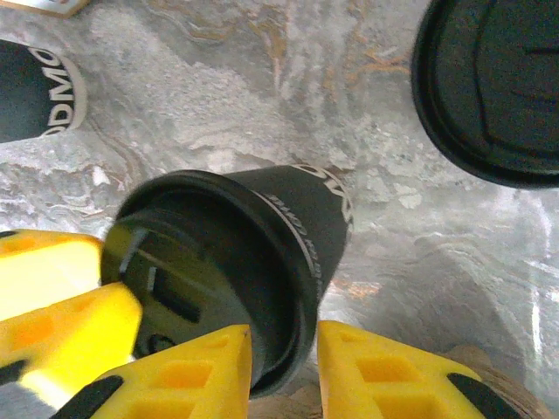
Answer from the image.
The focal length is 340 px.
The spot at [442, 388] lies at a distance from the black lidded cup seen at [288, 228] of about 2 inches.
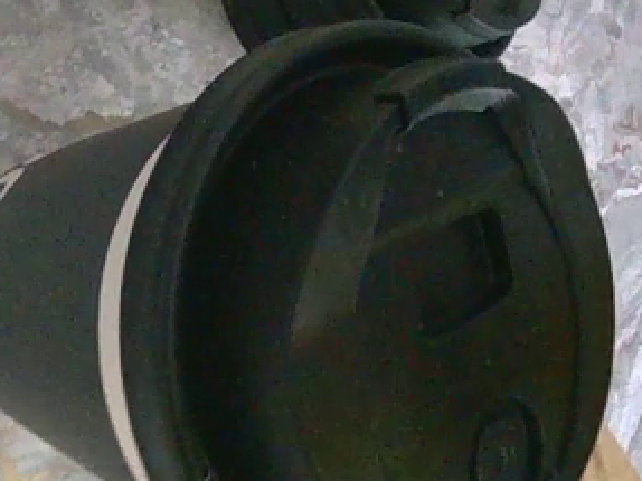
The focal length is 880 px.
The spot at [285, 146] lies at a distance from the black cup seen at [354, 327] of about 1 inch.
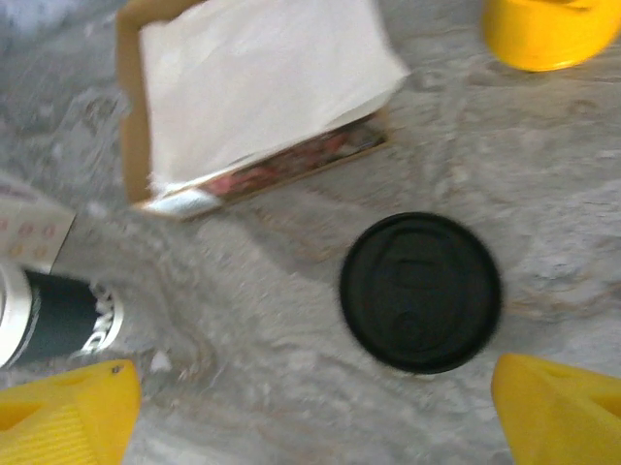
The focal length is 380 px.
The lid seen at [420, 291] lies at a distance from the spot at [604, 325] of about 5 inches.
